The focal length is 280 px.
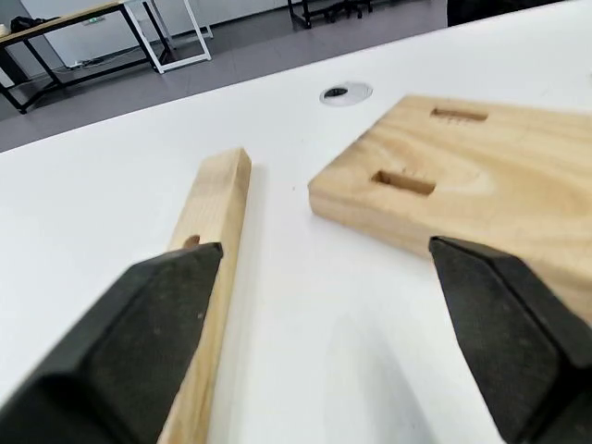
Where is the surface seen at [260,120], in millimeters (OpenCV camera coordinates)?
(-59, -144, 347)

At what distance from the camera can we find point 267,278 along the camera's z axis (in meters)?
0.19

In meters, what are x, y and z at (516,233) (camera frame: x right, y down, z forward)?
(0.105, -0.002, 0.141)

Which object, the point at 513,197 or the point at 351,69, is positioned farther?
the point at 351,69

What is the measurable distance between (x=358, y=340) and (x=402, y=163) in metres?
0.12

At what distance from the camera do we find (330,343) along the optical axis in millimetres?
149

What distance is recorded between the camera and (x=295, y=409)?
0.434ft

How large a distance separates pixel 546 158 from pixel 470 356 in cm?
16.4

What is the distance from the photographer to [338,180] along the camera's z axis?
0.19m

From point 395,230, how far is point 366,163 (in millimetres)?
58

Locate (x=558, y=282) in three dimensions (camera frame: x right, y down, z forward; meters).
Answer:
(0.115, 0.021, 0.128)

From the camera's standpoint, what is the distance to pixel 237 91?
417mm

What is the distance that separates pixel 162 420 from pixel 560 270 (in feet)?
0.53

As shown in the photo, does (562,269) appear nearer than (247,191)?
Yes

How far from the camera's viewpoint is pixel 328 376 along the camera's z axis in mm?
138

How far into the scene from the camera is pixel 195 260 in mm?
81

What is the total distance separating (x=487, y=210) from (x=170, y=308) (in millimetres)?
160

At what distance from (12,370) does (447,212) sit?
0.29 meters

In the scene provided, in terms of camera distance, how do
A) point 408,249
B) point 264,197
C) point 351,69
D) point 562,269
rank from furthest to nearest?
1. point 351,69
2. point 264,197
3. point 408,249
4. point 562,269

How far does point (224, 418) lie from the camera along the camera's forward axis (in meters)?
0.13

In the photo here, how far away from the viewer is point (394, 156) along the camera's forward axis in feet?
0.66

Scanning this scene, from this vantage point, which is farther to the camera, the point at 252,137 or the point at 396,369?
the point at 252,137

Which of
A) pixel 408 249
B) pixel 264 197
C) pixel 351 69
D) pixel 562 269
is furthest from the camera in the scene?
pixel 351 69
